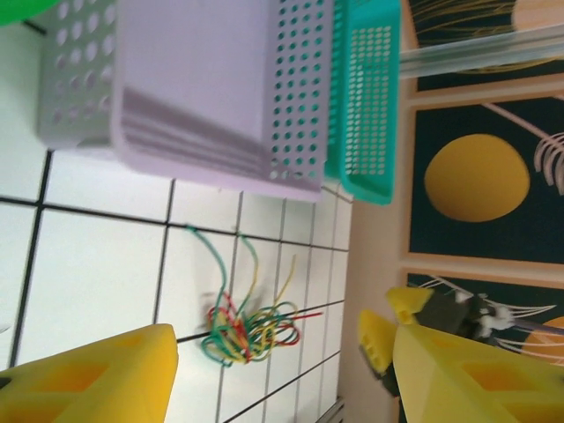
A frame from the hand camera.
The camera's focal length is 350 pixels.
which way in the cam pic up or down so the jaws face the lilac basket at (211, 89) up
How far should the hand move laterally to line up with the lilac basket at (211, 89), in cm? left 6.7
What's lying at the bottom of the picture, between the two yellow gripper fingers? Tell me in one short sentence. It's a tangled bundle of thin red, green and yellow strands.
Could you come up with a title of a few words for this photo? Bright colours on white tiles
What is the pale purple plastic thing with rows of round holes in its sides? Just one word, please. Basket
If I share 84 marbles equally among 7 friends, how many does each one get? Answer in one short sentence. Each friend gets 12 marbles.
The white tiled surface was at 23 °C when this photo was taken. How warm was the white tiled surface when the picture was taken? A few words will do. It was 23 °C
